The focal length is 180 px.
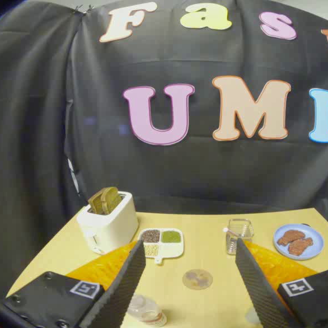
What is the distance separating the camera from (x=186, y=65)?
2.186 ft

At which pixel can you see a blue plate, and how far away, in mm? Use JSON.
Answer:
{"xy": [298, 241], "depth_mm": 437}

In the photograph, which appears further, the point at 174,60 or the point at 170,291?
the point at 174,60

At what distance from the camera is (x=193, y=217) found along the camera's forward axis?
69.5cm

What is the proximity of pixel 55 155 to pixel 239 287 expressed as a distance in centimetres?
96.8

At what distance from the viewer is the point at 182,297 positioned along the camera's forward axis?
1.114 ft

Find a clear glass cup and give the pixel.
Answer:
(239, 234)

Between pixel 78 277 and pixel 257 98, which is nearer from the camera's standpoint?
pixel 78 277

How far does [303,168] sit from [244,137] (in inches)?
14.05

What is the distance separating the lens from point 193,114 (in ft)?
2.409

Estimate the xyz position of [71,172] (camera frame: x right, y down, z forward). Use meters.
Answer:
(-0.497, 0.046, 0.897)

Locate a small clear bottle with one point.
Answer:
[147, 310]

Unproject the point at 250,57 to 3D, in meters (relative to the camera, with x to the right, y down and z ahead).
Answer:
(0.342, -0.539, 0.598)

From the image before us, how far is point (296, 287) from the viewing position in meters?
0.050

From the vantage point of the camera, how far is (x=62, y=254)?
49.3cm

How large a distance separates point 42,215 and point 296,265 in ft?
3.302

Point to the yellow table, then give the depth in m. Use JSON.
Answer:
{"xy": [202, 227], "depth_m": 0.635}

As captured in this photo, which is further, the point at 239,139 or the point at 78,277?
the point at 239,139

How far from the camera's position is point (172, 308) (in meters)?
0.302

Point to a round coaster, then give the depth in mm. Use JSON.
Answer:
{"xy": [198, 278], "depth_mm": 398}

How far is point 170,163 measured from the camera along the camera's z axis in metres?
0.826

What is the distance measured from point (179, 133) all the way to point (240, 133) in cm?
25.9

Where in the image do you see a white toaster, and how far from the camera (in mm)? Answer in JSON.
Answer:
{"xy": [108, 224], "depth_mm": 458}
